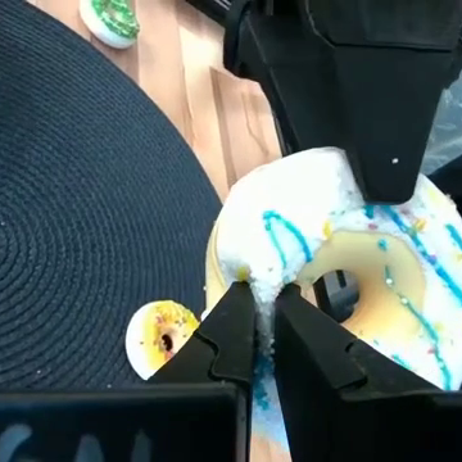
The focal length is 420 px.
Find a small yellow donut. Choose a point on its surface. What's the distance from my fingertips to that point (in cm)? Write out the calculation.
Where the fingertips would meet: at (271, 307), depth: about 11.0 cm
Small yellow donut: at (162, 326), depth: about 24.0 cm
Forward = object depth - fingertip depth = 24.0 - 11.0 = 13.0 cm
Right of the fingertips: about -5.1 cm
Down from the fingertips: about 3.4 cm
Total distance = sqrt(forward^2 + right^2 + down^2) = sqrt(13.0^2 + (-5.1)^2 + 3.4^2) = 14.4 cm
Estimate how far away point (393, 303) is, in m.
0.125
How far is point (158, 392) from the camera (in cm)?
3.7
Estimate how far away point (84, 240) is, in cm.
25.1
